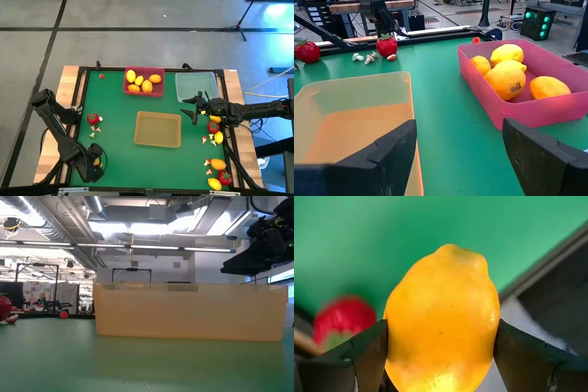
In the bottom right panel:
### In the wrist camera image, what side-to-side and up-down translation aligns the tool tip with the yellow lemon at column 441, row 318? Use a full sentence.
Along its own axes, the gripper should go toward the yellow lemon at column 441, row 318 by 1 mm to the right and 16 mm up.

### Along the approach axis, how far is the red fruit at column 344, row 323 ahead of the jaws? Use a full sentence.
The approach-axis offset between the TCP and the red fruit at column 344, row 323 is 67 mm.

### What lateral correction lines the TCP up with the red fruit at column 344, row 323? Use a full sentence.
Measured sideways from the fingers, the position of the red fruit at column 344, row 323 is 87 mm to the left.

